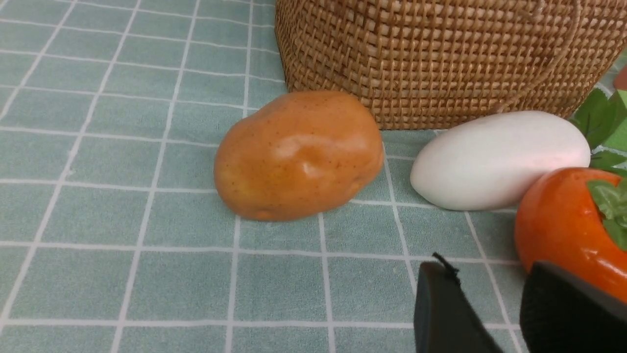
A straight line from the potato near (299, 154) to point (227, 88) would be 14 centimeters long.
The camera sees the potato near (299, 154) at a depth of 22 centimeters.
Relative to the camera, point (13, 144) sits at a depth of 26 centimeters.
